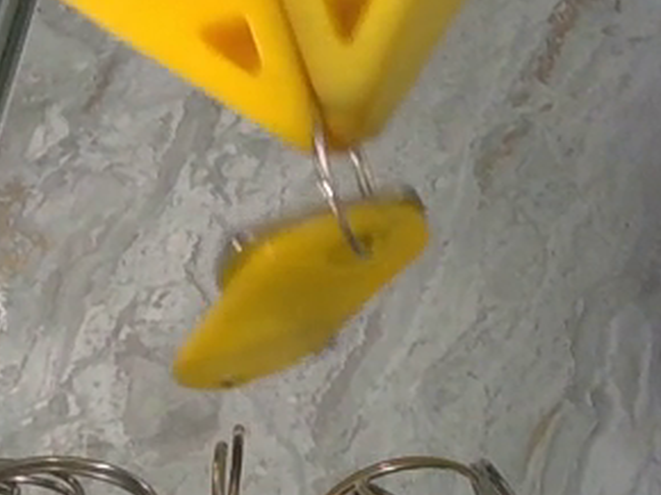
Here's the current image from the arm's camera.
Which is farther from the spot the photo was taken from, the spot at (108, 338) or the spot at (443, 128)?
The spot at (443, 128).
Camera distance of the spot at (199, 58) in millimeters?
85 mm.
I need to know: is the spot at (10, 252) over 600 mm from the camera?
No.
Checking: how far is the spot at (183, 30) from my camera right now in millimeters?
84 mm.
